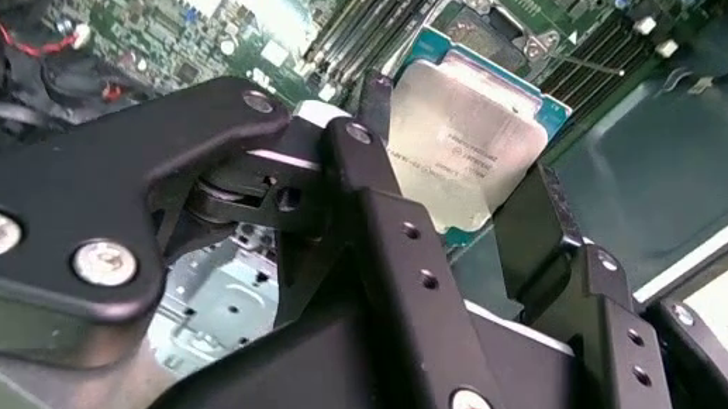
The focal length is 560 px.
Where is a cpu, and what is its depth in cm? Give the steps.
Location: (465, 147)
Edges: (390, 100), (522, 180)
Span in the image = sqrt((522 - 390)**2 + (180 - 100)**2) = 154 px
Actual span ~ 4.3 cm
Distance = focal length * actual span / span in the image = 560 * 4.3 / 154 = 15.6 cm
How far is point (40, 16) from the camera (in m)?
0.33
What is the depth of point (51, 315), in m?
0.06
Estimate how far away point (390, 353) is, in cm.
7.0
